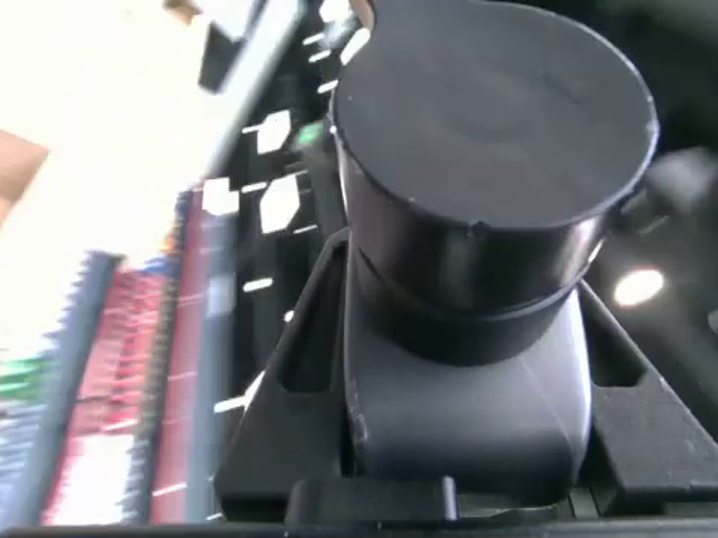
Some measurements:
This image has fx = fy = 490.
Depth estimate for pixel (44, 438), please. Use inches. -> ~25.5 inches
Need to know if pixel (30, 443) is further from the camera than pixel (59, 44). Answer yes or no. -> No
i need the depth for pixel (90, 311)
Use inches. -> ~31.8 inches
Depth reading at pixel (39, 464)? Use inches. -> ~24.6 inches
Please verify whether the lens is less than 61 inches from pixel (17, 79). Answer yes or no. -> Yes
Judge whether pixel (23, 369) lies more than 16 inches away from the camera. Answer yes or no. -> Yes
